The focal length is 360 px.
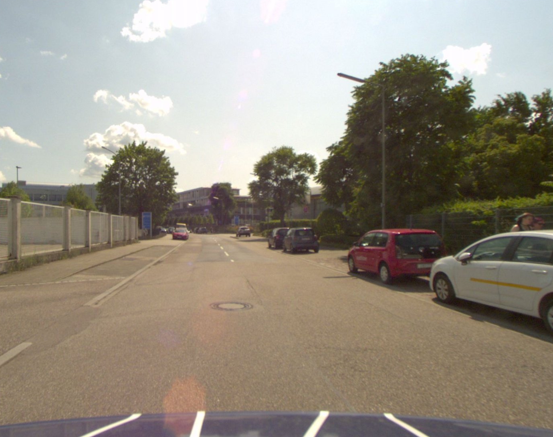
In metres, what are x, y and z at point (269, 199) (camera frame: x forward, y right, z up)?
(50.45, -1.54, 2.54)

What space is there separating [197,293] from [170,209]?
38.2 m

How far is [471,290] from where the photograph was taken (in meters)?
7.47

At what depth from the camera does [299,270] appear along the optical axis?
14.5 metres

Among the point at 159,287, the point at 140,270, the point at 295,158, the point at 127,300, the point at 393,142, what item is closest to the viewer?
the point at 127,300

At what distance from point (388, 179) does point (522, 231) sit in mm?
12486

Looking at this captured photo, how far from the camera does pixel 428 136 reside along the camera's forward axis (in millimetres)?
23813

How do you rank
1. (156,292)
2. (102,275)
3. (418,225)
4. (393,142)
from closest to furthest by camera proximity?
(156,292)
(102,275)
(418,225)
(393,142)

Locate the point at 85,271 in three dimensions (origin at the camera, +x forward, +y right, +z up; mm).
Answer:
(11901, -6855, -1893)

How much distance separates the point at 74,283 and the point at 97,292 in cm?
166

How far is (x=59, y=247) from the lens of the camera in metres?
14.2

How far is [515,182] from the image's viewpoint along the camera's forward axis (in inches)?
864

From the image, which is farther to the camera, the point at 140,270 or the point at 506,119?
the point at 506,119

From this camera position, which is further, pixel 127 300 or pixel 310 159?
pixel 310 159

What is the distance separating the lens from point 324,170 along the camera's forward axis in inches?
1240

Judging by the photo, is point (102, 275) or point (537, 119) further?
point (537, 119)

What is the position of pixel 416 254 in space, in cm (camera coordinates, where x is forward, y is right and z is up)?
(1022, 340, -94)

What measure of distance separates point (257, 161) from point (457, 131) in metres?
31.1

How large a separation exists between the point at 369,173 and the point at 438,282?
595 inches

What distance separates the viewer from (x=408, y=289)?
420 inches

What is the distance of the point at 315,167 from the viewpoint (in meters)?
52.1

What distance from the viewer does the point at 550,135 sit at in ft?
82.1

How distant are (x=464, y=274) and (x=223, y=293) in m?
5.10
